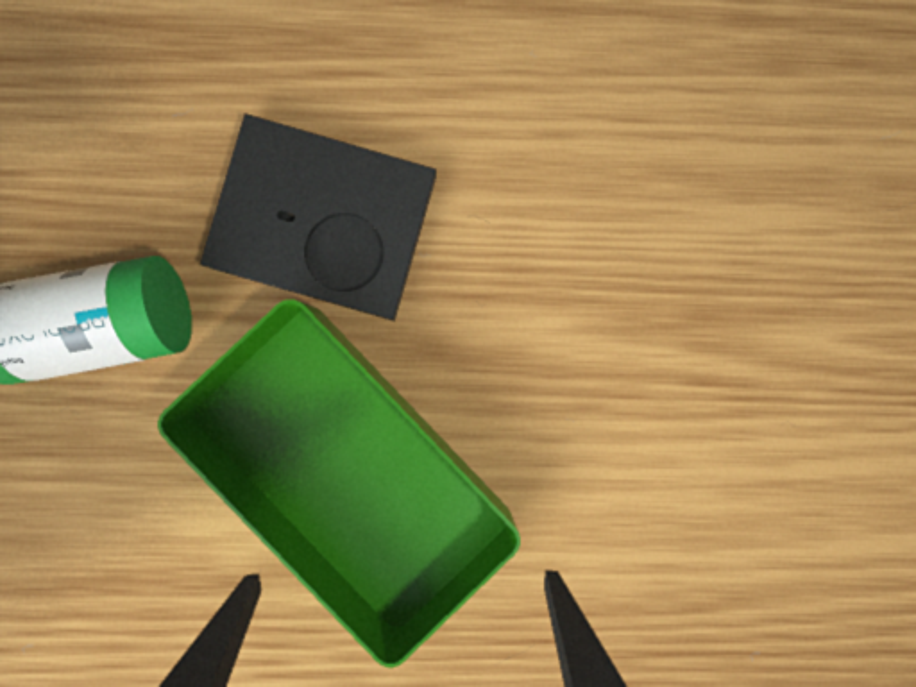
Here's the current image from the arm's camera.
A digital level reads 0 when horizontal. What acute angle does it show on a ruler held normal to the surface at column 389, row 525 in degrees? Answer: 90°
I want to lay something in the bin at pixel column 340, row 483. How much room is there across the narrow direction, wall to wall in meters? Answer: 0.080 meters
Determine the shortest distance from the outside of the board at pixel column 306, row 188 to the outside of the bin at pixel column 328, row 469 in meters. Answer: 0.004 meters
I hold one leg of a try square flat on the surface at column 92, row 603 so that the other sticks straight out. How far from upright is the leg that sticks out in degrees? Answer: 0°
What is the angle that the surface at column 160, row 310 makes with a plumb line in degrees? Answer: 0°
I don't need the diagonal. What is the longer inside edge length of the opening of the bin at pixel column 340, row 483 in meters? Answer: 0.147 meters
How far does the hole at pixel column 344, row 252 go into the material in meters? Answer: 0.005 meters
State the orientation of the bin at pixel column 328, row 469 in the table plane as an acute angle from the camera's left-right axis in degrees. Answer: 46°
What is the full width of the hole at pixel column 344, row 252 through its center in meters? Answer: 0.038 meters
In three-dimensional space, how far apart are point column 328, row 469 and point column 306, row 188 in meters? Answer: 0.135 meters
